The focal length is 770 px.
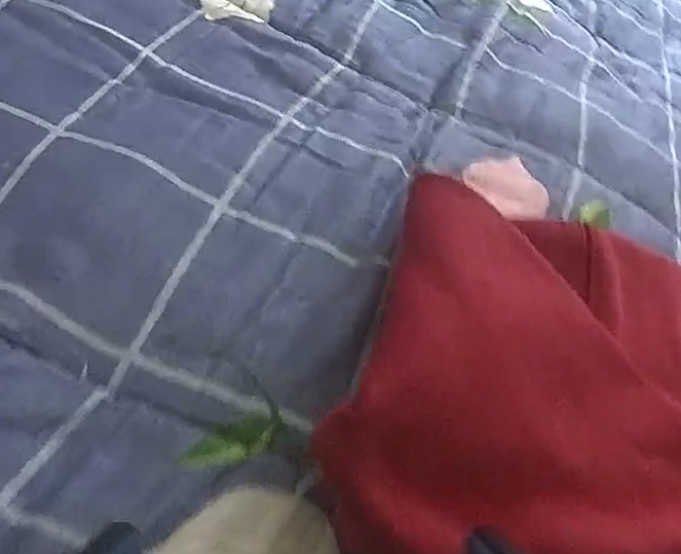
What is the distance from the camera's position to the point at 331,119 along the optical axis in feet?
1.105

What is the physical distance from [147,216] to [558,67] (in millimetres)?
303

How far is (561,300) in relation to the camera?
27.2cm

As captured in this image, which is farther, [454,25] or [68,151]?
[454,25]

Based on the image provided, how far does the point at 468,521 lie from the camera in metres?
0.199

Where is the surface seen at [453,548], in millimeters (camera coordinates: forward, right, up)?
(187, 29, -69)

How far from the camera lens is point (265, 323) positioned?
0.251m

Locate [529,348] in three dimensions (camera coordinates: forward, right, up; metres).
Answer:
(0.244, 0.061, -0.023)

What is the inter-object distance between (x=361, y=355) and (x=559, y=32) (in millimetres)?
345

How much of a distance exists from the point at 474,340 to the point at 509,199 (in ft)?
0.437

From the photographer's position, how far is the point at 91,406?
0.693 ft

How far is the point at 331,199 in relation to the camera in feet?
0.984

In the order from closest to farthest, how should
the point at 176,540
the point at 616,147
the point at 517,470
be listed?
1. the point at 176,540
2. the point at 517,470
3. the point at 616,147

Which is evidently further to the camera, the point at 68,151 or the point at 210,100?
the point at 210,100

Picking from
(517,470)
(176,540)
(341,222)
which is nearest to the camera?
(176,540)

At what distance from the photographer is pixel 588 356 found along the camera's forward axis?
0.268 meters

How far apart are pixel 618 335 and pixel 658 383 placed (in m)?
0.026

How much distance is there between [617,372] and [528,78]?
21.6 centimetres

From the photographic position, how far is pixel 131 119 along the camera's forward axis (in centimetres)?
29.0

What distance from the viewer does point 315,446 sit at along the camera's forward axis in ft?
0.644

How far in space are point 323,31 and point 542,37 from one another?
174 millimetres

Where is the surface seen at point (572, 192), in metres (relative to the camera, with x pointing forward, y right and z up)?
(0.367, 0.114, 0.043)
